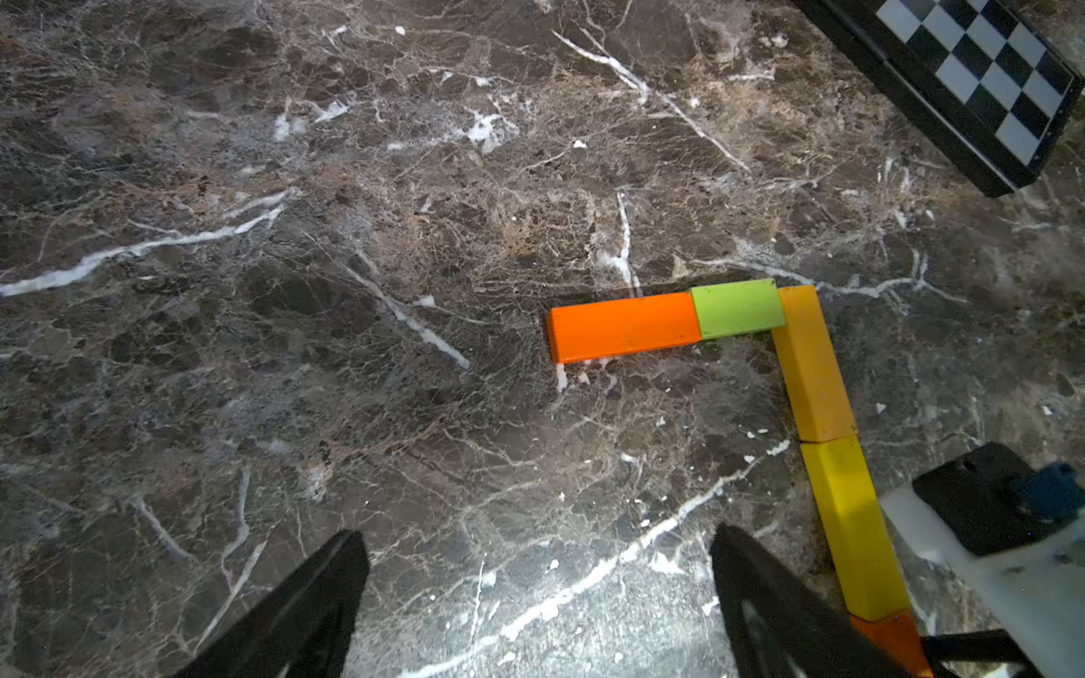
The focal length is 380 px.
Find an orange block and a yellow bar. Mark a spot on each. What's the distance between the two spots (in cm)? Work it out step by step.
Orange block: at (627, 326), depth: about 21.8 cm
Yellow bar: at (864, 559), depth: about 21.4 cm
Difference in the image plane: about 18.2 cm
Depth difference = 21.8 - 21.4 = 0.4 cm
Straight-line distance = sqrt(difference in the image plane^2 + depth difference^2) = sqrt(18.2^2 + 0.4^2) = 18.2 cm
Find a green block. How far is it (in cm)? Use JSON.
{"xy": [736, 307], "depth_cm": 23.3}
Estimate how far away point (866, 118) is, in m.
0.310
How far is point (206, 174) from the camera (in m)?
0.207
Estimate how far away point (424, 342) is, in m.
0.210
